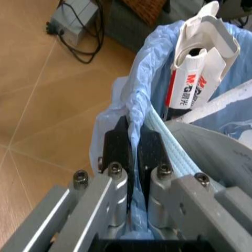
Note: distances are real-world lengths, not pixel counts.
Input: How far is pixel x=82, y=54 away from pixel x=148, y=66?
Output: approx. 0.703 metres
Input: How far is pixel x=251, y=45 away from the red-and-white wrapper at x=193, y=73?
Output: approx. 0.066 metres
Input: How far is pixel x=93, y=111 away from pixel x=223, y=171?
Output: approx. 0.571 metres
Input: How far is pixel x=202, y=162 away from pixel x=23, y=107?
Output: approx. 0.573 metres
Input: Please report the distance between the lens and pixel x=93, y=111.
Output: approx. 0.661 metres
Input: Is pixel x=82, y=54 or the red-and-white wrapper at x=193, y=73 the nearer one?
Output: the red-and-white wrapper at x=193, y=73
